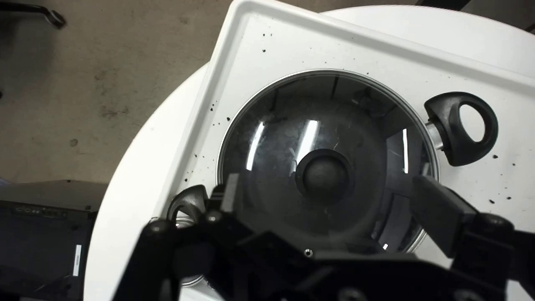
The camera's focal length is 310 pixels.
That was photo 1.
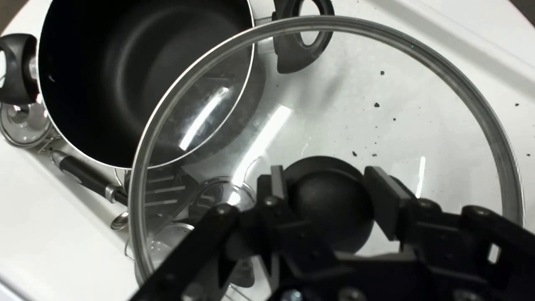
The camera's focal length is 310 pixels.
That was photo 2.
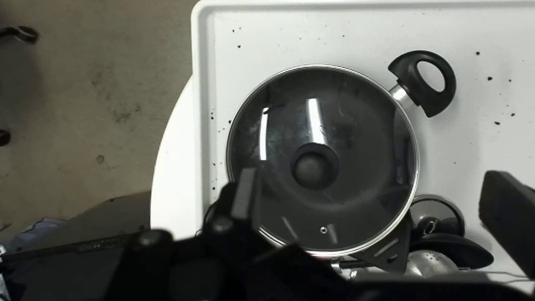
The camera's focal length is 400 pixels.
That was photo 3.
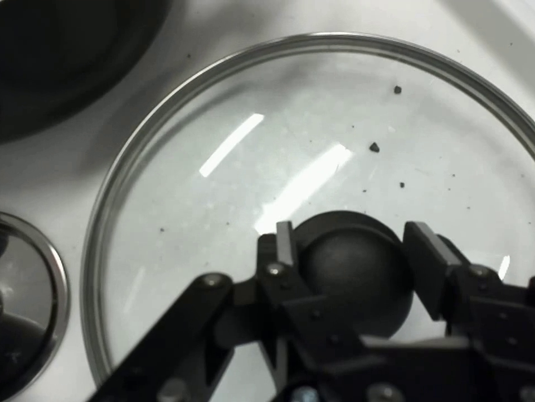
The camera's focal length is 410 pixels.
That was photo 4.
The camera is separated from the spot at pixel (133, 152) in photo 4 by 0.7 ft.
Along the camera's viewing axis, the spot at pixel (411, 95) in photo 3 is 1.5 ft out.
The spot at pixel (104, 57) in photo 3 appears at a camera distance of 4.9 ft.
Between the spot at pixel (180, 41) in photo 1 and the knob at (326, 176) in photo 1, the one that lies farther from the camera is the spot at pixel (180, 41) in photo 1.
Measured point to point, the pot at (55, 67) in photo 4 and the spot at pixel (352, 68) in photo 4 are 0.5 ft apart.
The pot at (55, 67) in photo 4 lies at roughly 0.6 ft from the camera.
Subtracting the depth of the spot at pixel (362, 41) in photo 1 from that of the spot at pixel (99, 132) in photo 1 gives 2.8 ft.
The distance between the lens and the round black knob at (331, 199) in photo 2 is 0.5 ft.
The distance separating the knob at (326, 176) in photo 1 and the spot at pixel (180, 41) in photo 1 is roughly 3.8 ft.
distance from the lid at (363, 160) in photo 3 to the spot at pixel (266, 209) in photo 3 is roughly 0.5 ft
